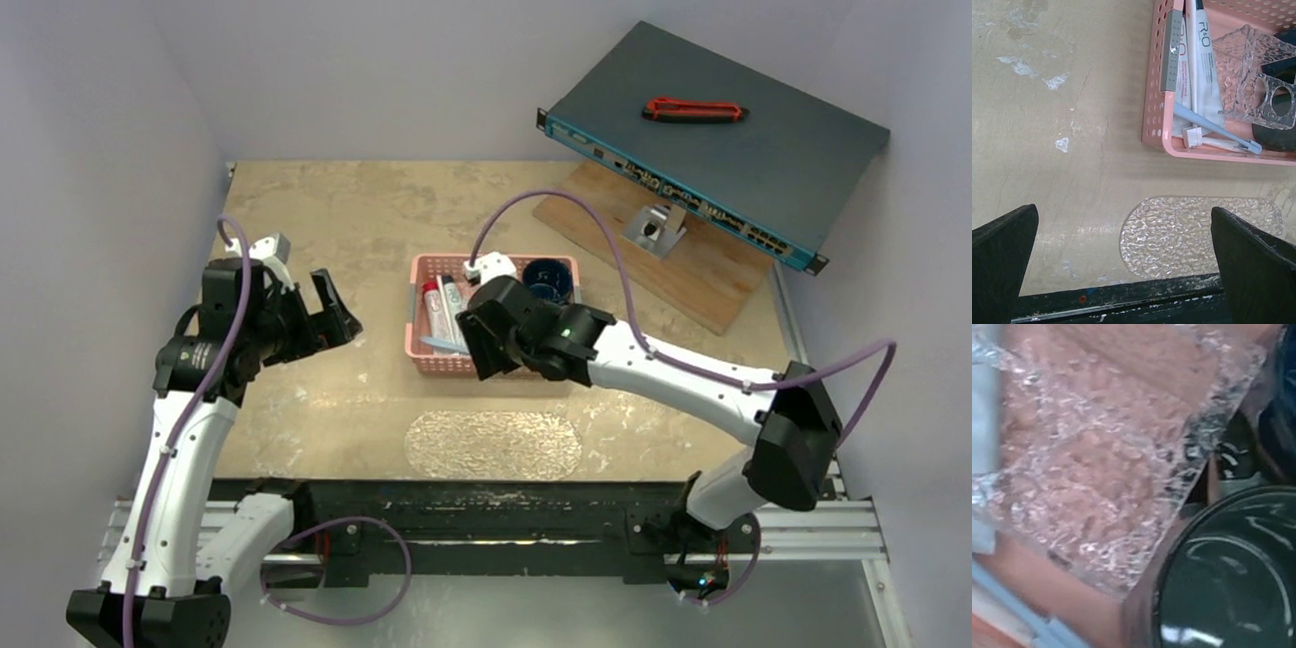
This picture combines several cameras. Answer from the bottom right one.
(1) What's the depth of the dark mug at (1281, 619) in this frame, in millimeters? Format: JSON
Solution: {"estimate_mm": 292}
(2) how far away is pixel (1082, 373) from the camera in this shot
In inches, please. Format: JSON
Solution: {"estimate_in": 9.1}
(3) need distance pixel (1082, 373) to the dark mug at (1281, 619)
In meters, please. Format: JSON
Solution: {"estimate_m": 0.141}
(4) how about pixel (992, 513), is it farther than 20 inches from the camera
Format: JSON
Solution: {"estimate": false}
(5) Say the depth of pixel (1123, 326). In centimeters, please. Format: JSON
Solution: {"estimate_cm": 23.5}
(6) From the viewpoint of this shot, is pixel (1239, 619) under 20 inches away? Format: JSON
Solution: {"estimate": true}
